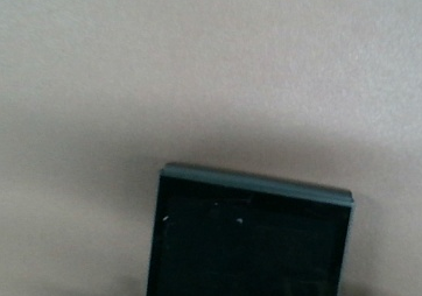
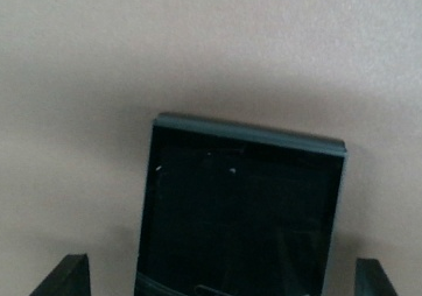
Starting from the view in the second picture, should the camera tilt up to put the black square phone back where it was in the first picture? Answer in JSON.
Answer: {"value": "yes"}
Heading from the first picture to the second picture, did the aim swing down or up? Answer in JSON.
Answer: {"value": "down"}
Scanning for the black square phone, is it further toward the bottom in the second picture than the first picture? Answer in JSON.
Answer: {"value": "no"}
